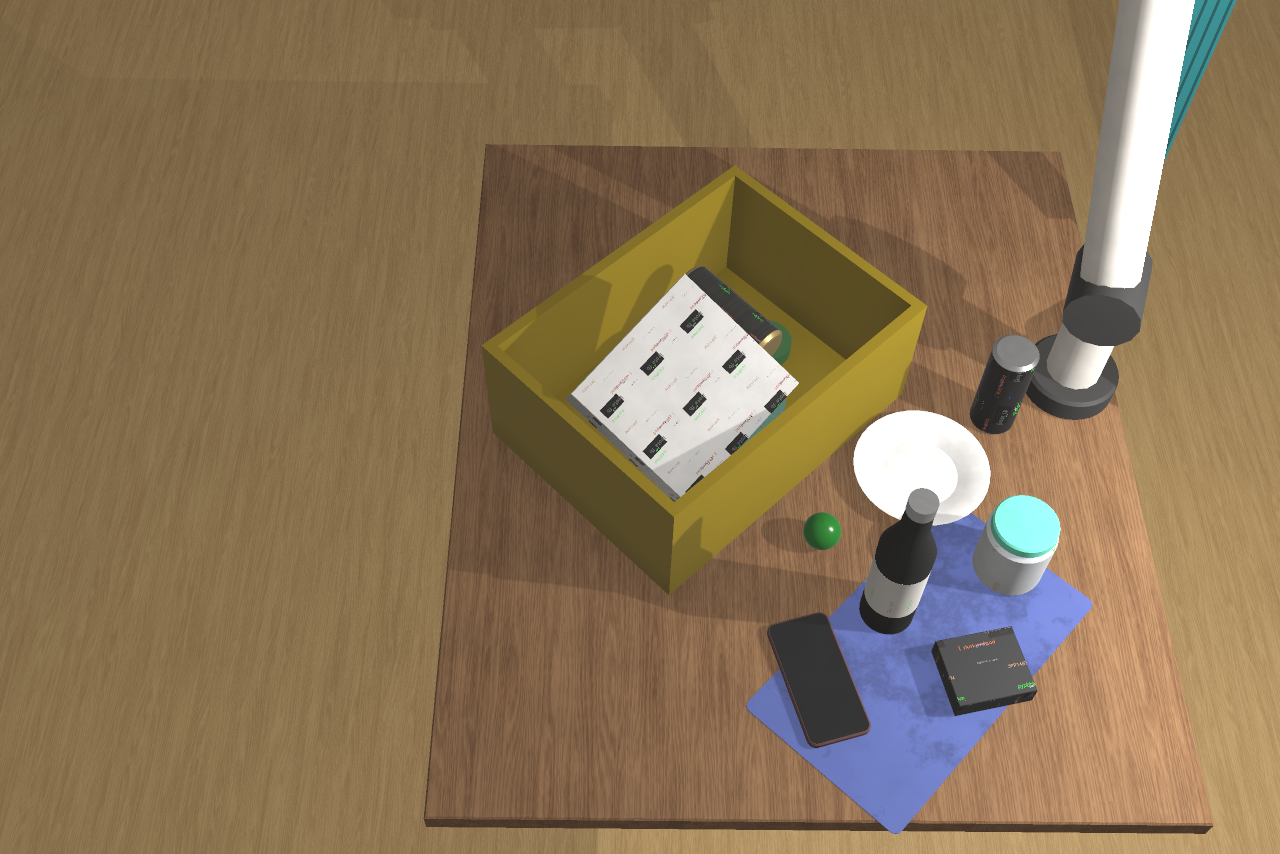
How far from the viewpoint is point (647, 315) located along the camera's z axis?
1.510 m

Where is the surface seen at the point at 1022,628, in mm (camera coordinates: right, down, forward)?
(420, 221, 1551)

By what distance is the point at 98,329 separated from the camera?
2.956 metres

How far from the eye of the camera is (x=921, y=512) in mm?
1363

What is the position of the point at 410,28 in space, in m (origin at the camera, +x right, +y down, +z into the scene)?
(-0.568, -0.985, 3.497)

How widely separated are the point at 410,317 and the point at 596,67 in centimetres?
86.5

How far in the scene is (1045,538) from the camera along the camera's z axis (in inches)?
59.13

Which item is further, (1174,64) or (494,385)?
(494,385)

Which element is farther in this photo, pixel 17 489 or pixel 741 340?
pixel 17 489

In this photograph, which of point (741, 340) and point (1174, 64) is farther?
point (741, 340)

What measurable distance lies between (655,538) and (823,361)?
0.384 meters

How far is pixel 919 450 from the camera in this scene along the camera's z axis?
1.676 m

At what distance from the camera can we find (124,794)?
94.39 inches

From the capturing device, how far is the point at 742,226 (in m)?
1.750

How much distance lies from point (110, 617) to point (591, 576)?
1368 mm

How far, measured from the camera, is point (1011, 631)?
1520 mm

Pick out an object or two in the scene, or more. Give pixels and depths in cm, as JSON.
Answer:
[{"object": "jar", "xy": [1016, 545], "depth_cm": 149.7}, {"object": "phone", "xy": [818, 680], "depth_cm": 150.4}]

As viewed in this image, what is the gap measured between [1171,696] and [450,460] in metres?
1.600
